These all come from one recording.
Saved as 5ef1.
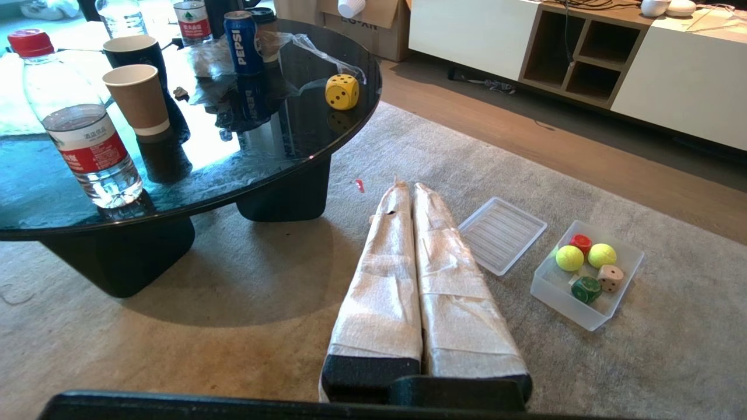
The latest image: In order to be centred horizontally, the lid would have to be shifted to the right.
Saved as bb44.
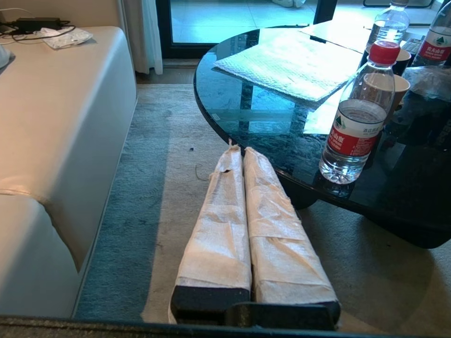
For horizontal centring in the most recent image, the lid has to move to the left.
